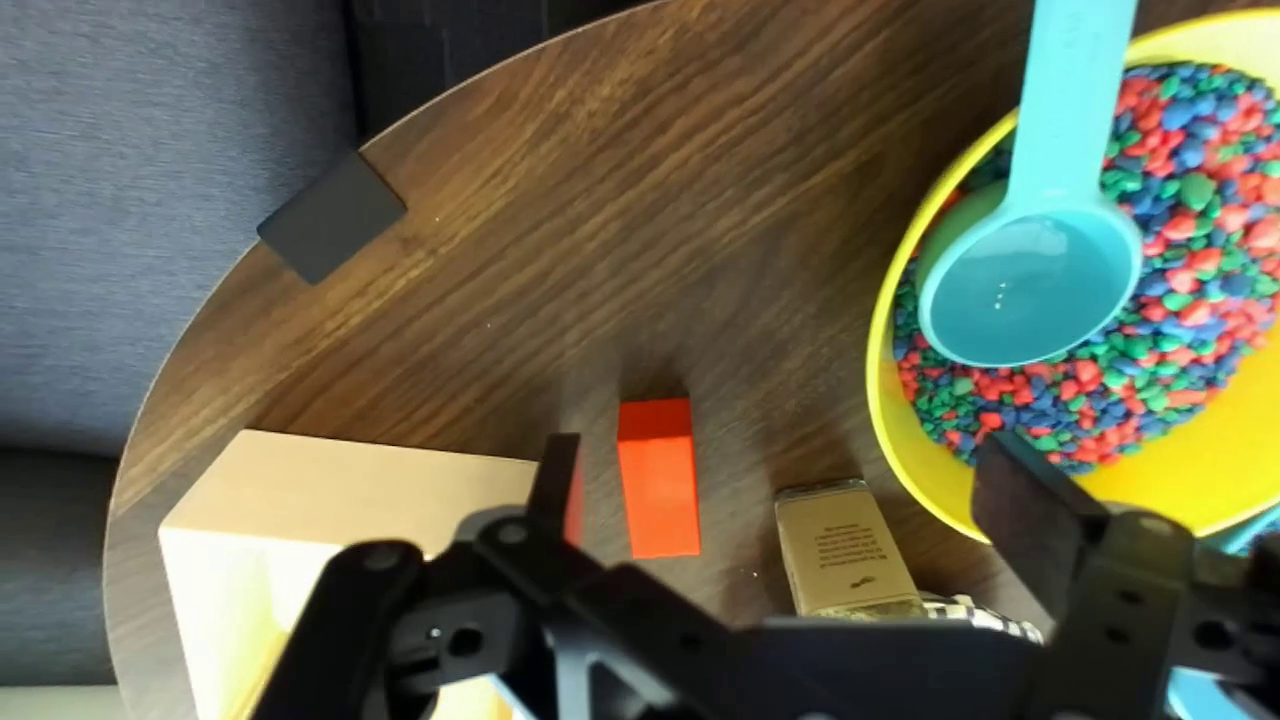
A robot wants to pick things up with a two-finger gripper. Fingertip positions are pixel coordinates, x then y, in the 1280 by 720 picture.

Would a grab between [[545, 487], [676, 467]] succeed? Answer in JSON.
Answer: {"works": false, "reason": "finger_hits_object"}

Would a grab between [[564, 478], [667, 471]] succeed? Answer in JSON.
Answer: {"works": false, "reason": "finger_hits_object"}

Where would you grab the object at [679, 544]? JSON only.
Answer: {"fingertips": [[598, 468], [719, 458]]}

